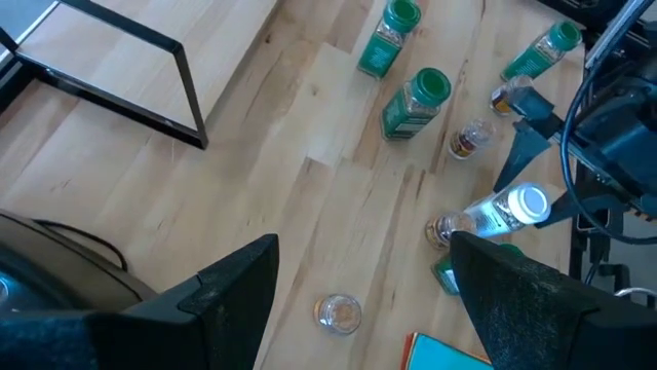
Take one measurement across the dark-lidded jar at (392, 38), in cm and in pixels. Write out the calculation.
Physical span ≈ 3.9 cm
Edge pixels: (375, 30), (403, 44)
Span in pixels = sqrt((403 - 375)^2 + (44 - 30)^2) = 31 px
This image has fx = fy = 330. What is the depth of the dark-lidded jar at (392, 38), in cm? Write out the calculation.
Distance = focal length * physical span / span in pixels = 330 * 3.9 / 31 = 41.5 cm
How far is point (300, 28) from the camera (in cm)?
48.5
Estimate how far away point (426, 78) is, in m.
0.374
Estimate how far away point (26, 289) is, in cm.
19.0
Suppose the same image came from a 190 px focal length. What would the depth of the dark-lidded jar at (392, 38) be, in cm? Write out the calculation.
Distance = focal length * physical span / span in pixels = 190 * 3.9 / 31 = 23.9 cm
